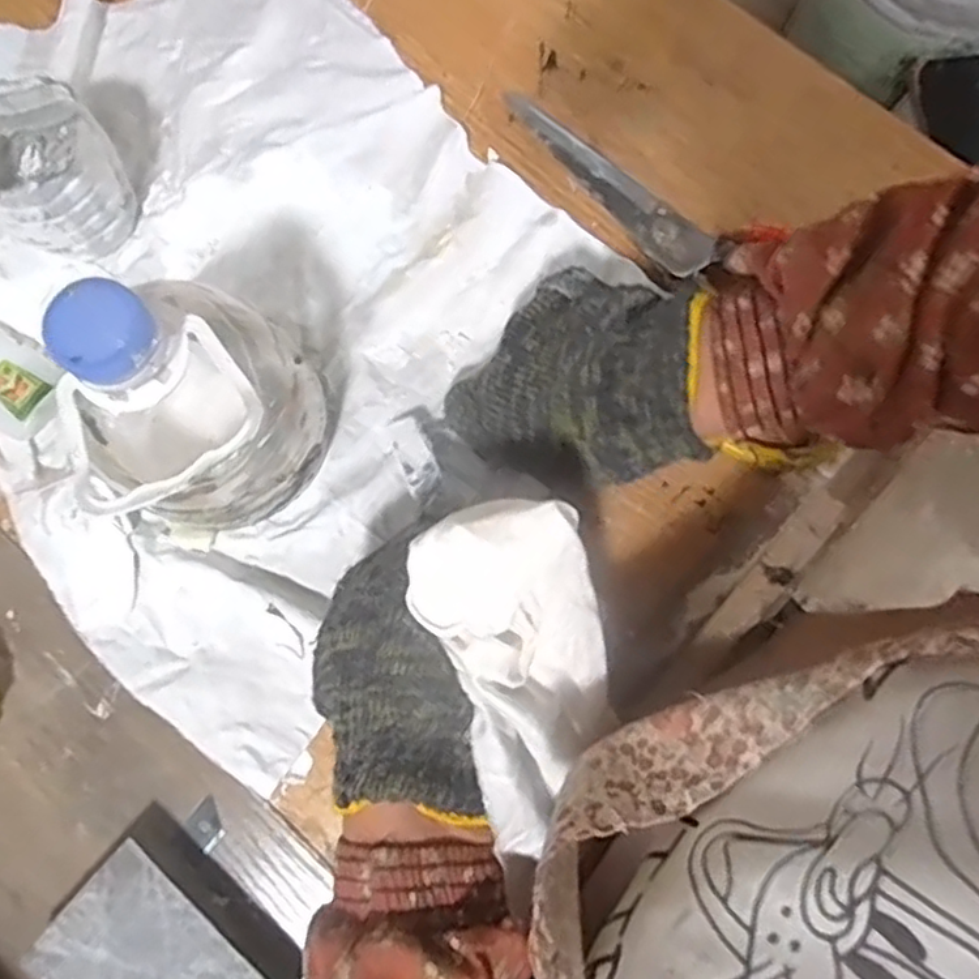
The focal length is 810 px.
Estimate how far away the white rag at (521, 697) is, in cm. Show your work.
Edges: (460, 511), (540, 858)
Real size ≈ 12.4 cm
Size in pixels = √((540 - 460)² + (858 - 511)²) = 356 px
Distance from the camera = focal length · real size / size in pixels = 810 · 12.4 / 356 = 28.2 cm
